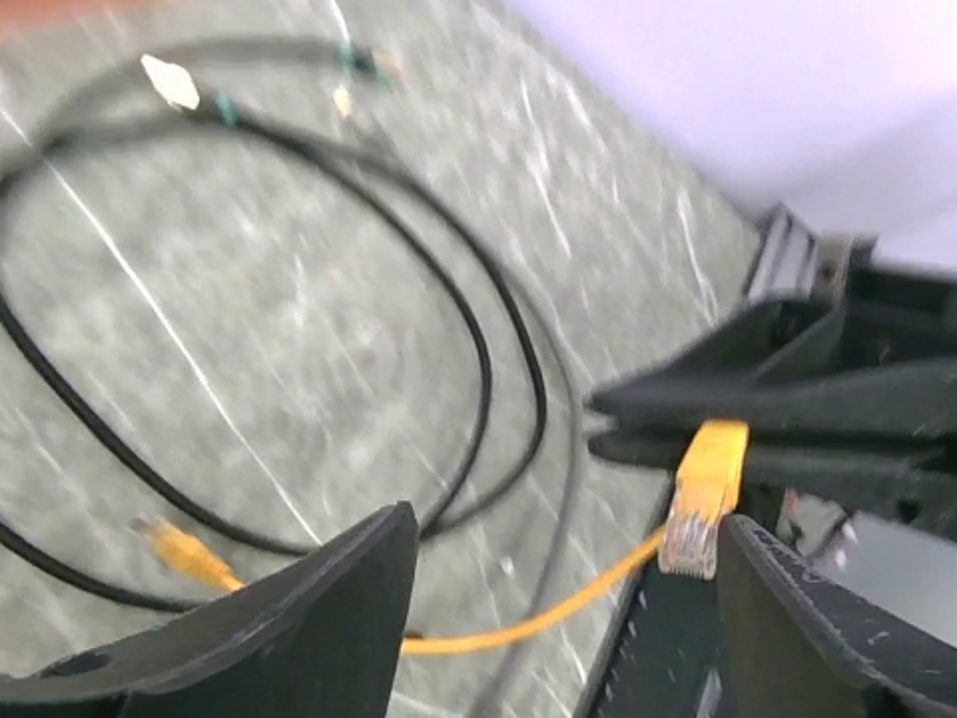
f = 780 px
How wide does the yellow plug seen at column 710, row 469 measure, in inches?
0.5 in, roughly.
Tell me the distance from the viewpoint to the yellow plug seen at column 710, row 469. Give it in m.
That's 0.175 m.
